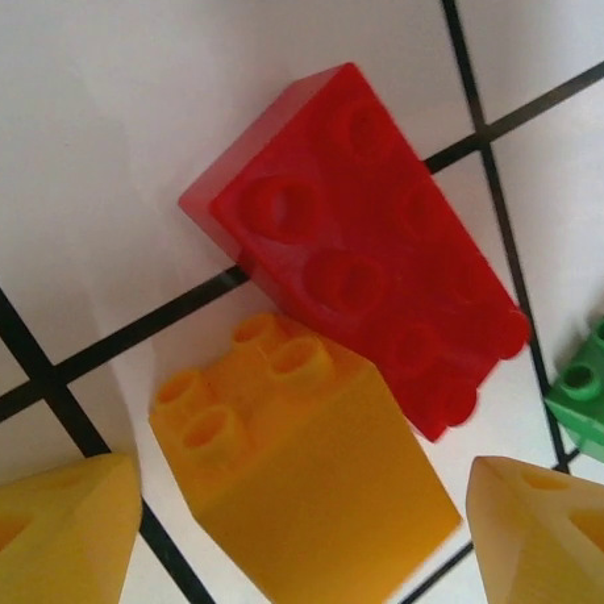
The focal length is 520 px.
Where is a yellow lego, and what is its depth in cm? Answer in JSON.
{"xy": [302, 469], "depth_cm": 7.3}
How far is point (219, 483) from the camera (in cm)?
7.0
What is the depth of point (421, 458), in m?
0.082
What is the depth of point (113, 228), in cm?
8.5
